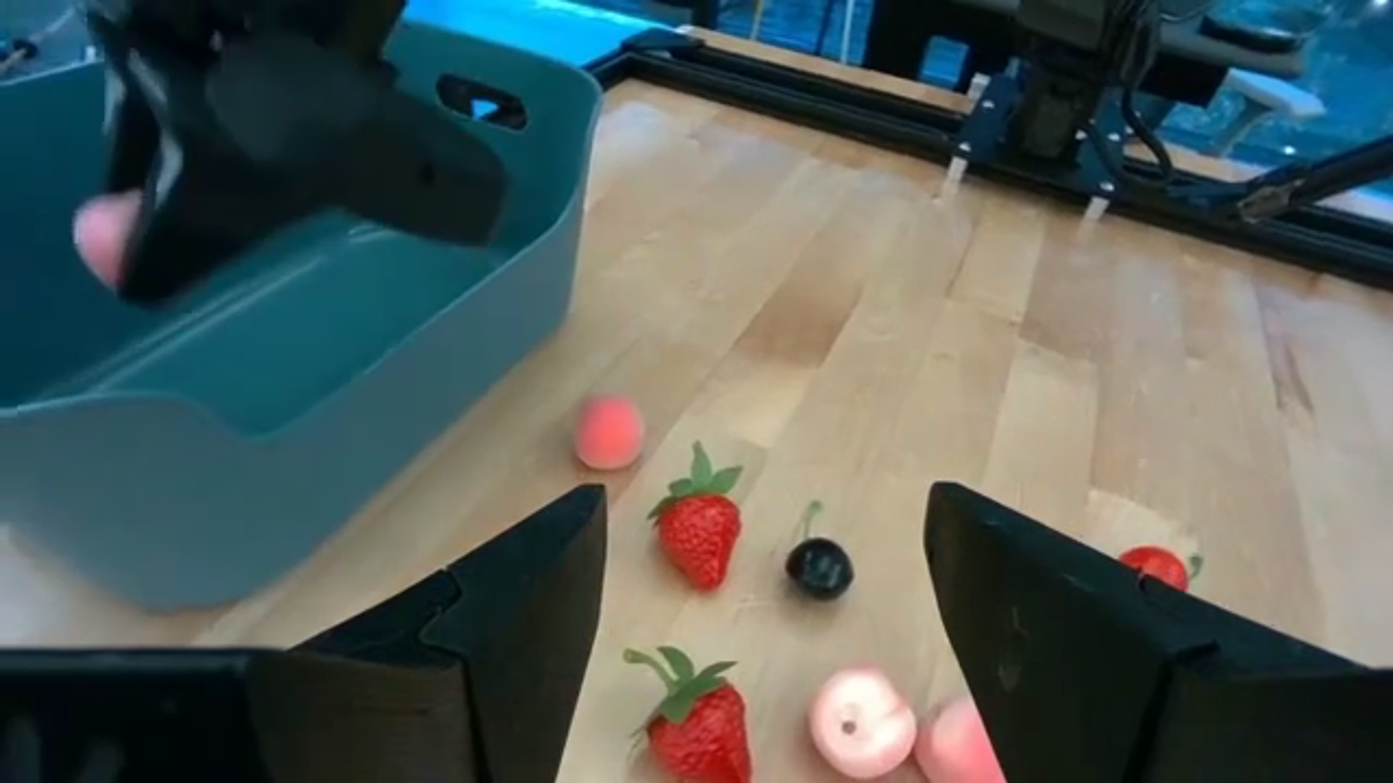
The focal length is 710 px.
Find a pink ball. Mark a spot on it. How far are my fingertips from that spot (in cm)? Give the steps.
Where the fingertips would meet: at (768, 521), depth ≈ 11.0 cm
Pink ball: at (610, 436), depth ≈ 30.3 cm
Forward = object depth - fingertip depth = 30.3 - 11.0 = 19.3 cm
Right of the fingertips ≈ -5.0 cm
Down from the fingertips ≈ -0.3 cm
Total distance = sqrt(forward^2 + right^2 + down^2) = sqrt(19.3^2 + (-5.0)^2 + (-0.3)^2) = 19.9 cm
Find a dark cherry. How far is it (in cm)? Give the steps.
Location: (821, 568)
Edges: (803, 541), (837, 597)
Apparent size = sqrt((837 - 803)^2 + (597 - 541)^2) = 66 px
Real size ≈ 2.4 cm
Depth = focal length * real size / apparent size = 710 * 2.4 / 66 = 25.8 cm
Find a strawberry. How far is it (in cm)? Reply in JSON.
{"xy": [697, 529], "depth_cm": 26.6}
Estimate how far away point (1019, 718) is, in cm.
7.9
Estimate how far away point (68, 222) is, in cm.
29.3
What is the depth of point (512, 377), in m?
0.35
